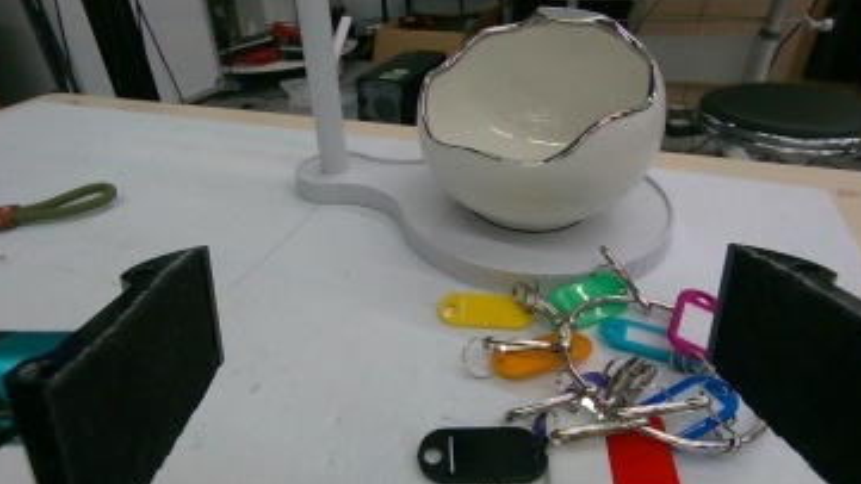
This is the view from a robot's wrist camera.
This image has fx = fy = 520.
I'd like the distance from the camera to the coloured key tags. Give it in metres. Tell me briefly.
The camera is separated from the coloured key tags by 0.182 m.
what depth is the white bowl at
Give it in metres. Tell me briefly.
Along the camera's viewing axis, the white bowl is 0.332 m out.
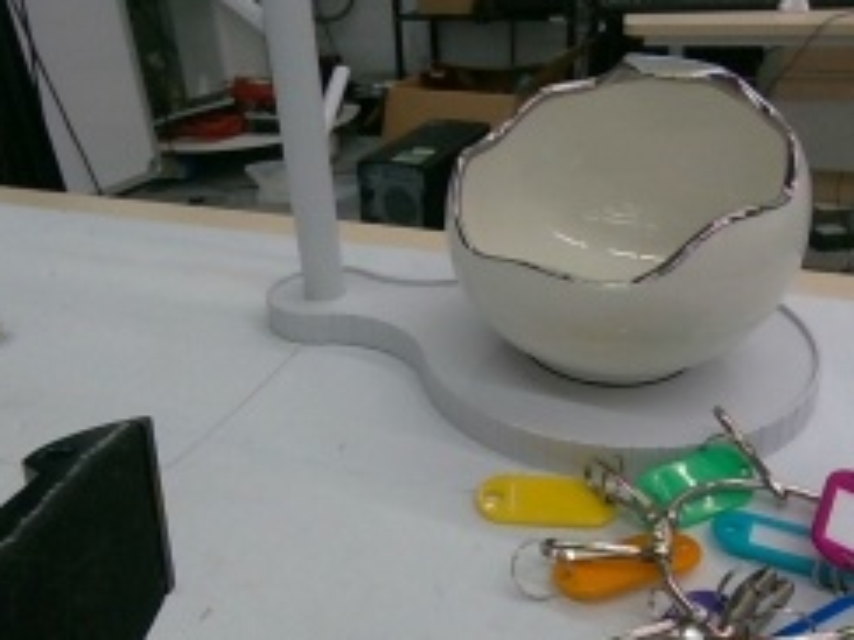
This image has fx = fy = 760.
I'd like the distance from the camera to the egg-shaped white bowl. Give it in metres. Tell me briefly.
The camera is separated from the egg-shaped white bowl by 0.333 m.
